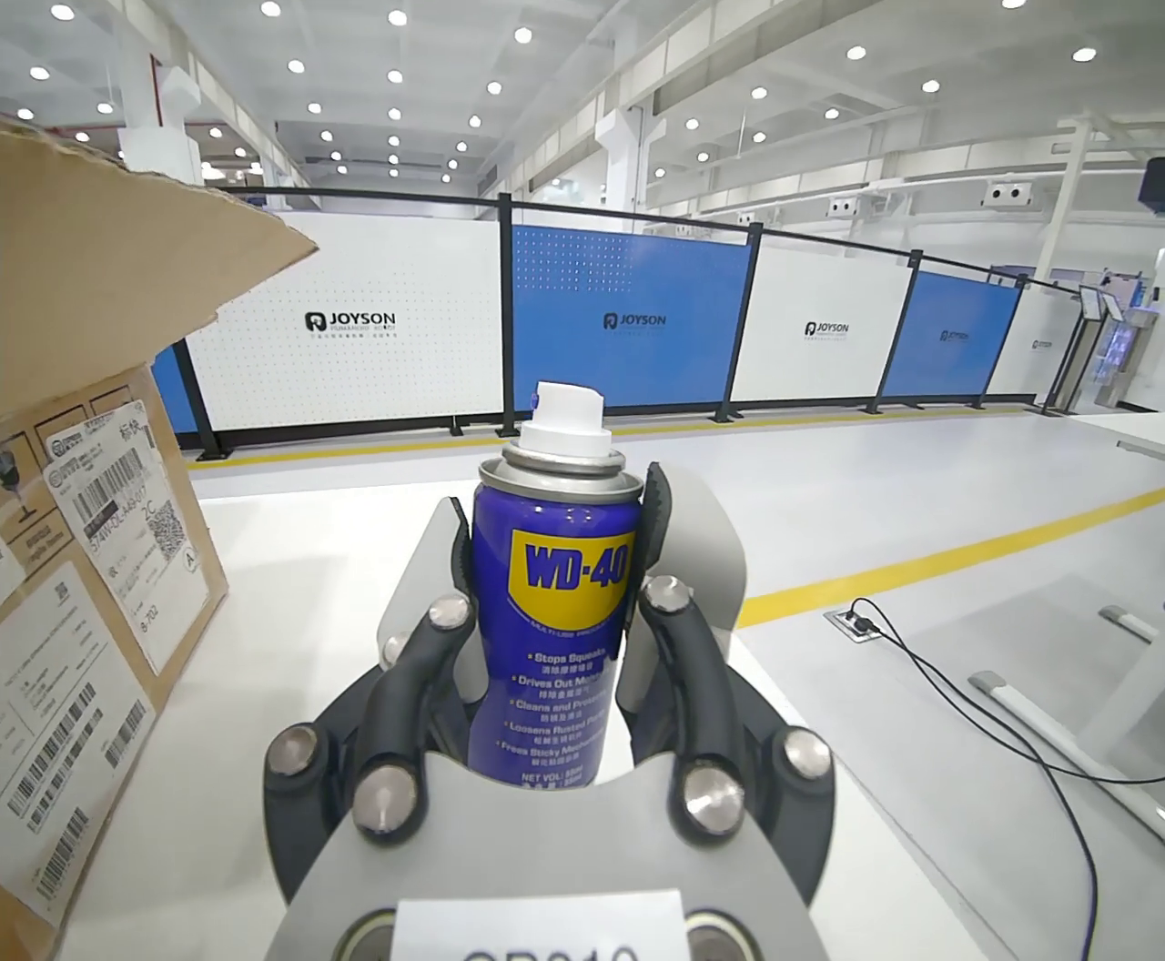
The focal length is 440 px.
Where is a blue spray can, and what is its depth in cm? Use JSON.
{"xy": [556, 505], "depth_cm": 9.6}
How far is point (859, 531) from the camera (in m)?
1.630
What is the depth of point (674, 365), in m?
2.665
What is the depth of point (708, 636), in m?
0.079
